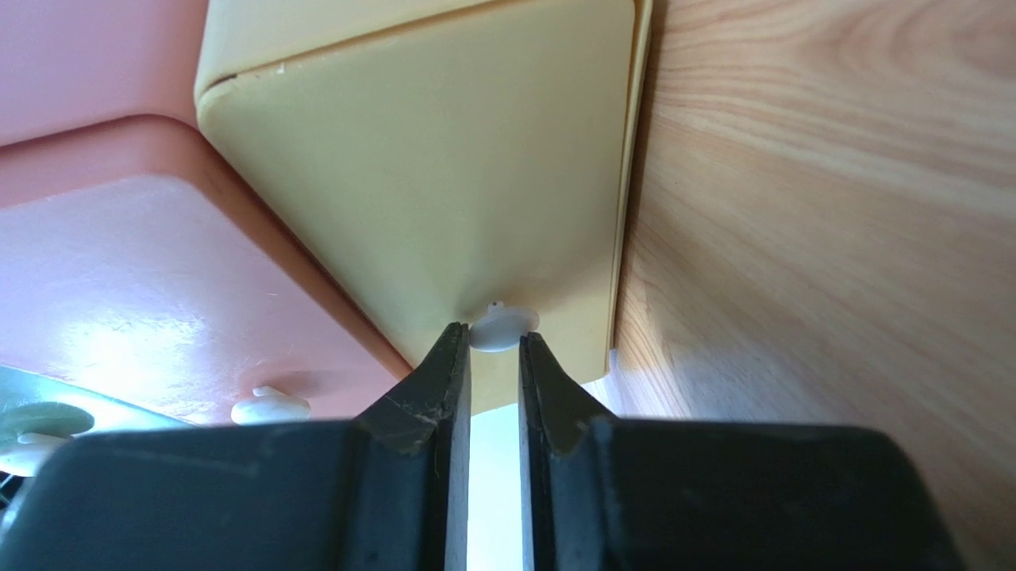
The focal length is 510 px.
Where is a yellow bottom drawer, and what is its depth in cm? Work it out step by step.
Position in the image: (453, 178)
Edge pixels: (214, 146), (626, 192)
Apparent span = √((626 - 214)² + (192 - 146)²) = 415 px
True span ≈ 8.3 cm
Distance = focal length · true span / apparent span = 510 · 8.3 / 415 = 10.2 cm
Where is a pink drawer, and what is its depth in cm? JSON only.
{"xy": [119, 274], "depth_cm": 9.4}
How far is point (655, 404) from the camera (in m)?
0.164
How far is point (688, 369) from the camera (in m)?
0.119
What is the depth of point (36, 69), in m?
0.084
